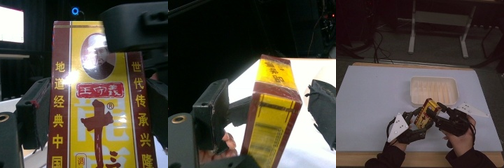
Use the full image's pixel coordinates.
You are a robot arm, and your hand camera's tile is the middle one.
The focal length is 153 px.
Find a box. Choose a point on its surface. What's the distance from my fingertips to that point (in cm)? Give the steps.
Where the fingertips would meet: at (265, 92), depth ≈ 11.2 cm
Box: at (274, 115), depth ≈ 7.2 cm
Ahead = object depth − fingertip depth = 7.2 − 11.2 = -4.0 cm
Right of the fingertips ≈ 0.1 cm
Down from the fingertips ≈ 0.9 cm
Distance = √(ahead² + right² + down²) = √((-4.0)² + 0.1² + 0.9²) = 4.1 cm
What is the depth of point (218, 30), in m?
1.196
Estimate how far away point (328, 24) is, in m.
1.772
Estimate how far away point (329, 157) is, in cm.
26.3
